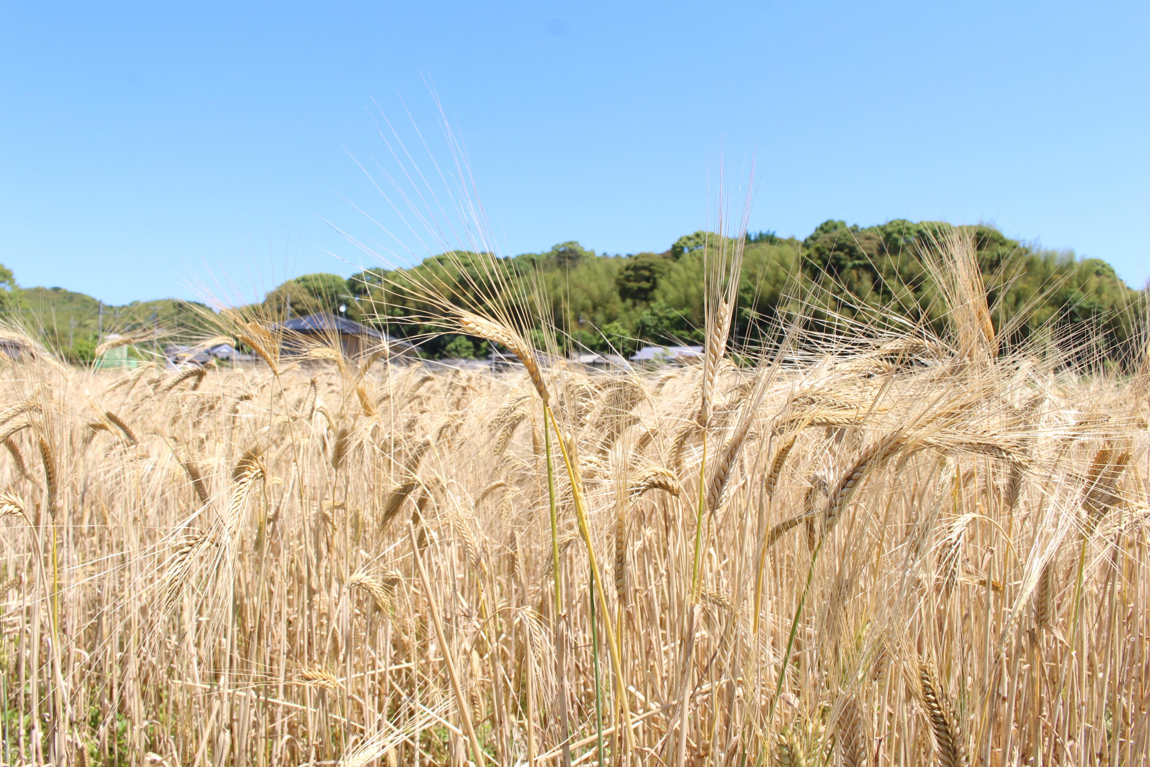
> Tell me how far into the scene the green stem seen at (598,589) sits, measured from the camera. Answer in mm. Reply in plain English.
Seen from the camera, the green stem seen at (598,589) lies at a depth of 503 mm.
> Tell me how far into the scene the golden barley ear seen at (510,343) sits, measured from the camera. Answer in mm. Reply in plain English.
Seen from the camera, the golden barley ear seen at (510,343) lies at a depth of 520 mm.
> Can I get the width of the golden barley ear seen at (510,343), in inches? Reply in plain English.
The breadth of the golden barley ear seen at (510,343) is about 0.5 in.
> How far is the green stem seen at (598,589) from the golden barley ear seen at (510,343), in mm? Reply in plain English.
Taking depth into account, the green stem seen at (598,589) and the golden barley ear seen at (510,343) are 170 mm apart.
